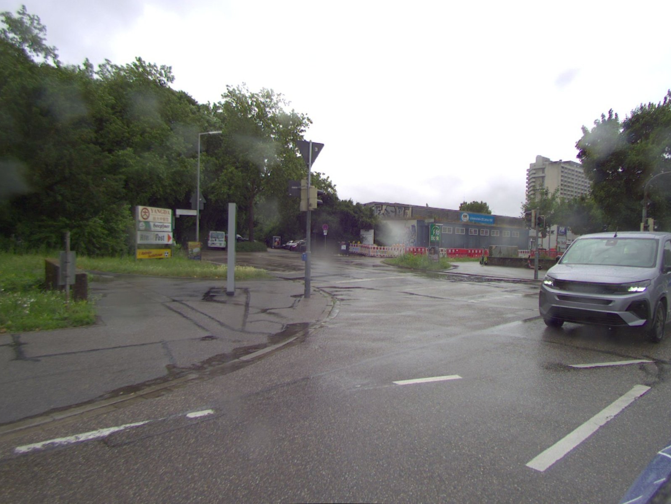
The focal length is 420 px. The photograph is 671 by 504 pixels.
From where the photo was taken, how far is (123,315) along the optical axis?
25.9ft

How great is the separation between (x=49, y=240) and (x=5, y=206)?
107 inches

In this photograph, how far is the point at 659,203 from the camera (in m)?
27.4

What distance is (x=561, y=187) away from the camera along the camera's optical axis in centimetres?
3579

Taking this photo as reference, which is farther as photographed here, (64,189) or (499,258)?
(499,258)

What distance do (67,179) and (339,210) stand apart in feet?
88.5

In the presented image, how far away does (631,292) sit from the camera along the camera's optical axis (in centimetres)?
650

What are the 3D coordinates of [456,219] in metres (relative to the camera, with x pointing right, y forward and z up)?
(16.20, 55.70, 4.18)

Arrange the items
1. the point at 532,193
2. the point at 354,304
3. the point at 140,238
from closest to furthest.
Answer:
the point at 354,304
the point at 140,238
the point at 532,193

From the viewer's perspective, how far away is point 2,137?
20.4m

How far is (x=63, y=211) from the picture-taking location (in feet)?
74.0

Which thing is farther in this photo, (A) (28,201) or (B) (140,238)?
(A) (28,201)

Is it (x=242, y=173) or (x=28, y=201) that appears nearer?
(x=28, y=201)

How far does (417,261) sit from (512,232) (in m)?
44.1

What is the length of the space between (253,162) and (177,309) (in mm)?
33577

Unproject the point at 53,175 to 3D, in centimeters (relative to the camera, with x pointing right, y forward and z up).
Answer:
(-1508, 2228, 393)

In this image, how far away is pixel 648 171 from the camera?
26939mm

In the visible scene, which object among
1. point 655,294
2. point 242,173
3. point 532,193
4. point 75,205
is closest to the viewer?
point 655,294

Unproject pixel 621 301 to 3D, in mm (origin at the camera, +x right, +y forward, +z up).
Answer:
(4495, 6526, -753)

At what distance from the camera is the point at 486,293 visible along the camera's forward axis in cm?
1313

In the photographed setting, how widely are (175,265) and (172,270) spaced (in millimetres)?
2017

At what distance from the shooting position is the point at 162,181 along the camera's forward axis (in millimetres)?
35915

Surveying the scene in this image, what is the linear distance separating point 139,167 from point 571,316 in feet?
109
